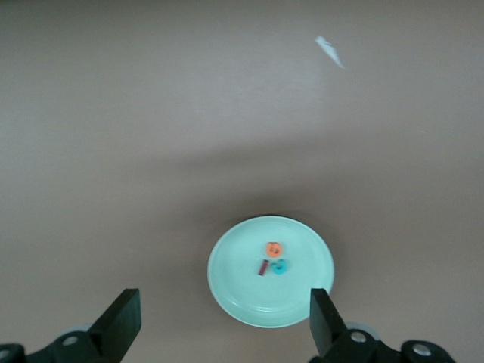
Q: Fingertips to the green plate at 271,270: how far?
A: 0.33 meters.
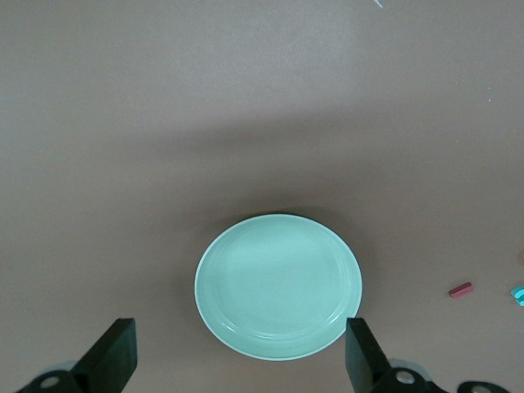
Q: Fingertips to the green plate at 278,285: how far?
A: 0.28 meters.
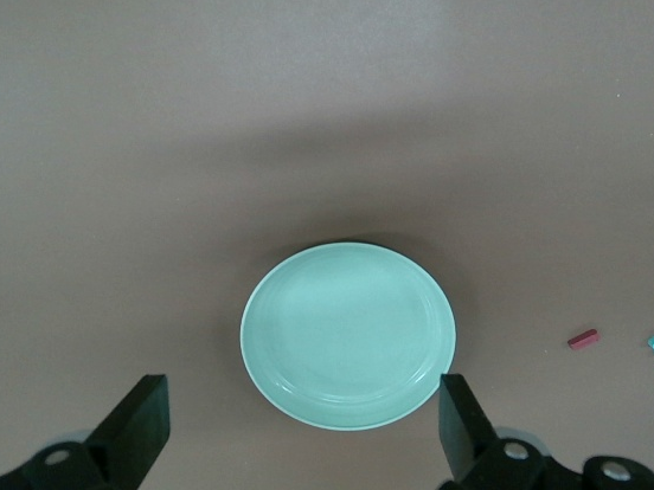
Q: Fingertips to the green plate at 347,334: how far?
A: 0.28 meters.
